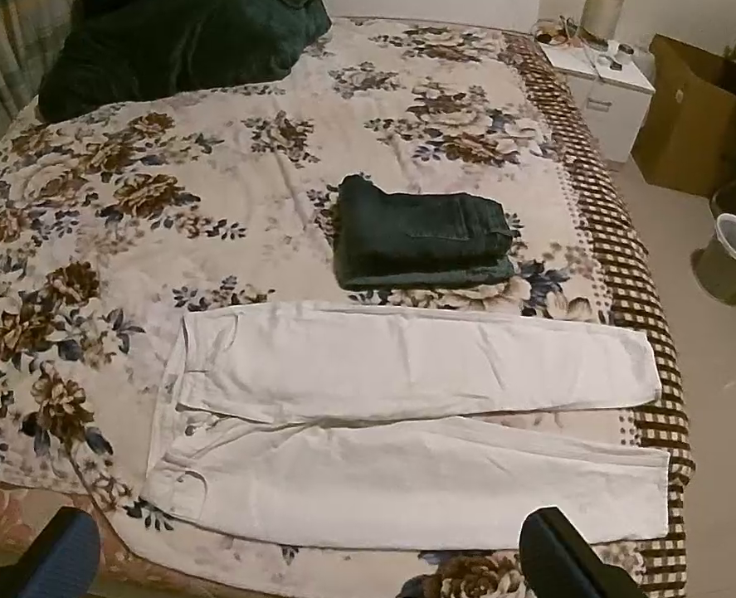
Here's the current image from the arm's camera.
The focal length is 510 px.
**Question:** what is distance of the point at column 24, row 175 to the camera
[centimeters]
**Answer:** About 107.9 centimetres.

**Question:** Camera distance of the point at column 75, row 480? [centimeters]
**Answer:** About 66.9 centimetres.

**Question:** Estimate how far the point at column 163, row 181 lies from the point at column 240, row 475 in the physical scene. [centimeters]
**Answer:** About 69.8 centimetres.

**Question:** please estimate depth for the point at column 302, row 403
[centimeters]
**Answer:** About 74.9 centimetres.

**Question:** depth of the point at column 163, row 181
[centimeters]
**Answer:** About 106.0 centimetres.

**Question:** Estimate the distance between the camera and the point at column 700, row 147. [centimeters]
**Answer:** About 174.4 centimetres.

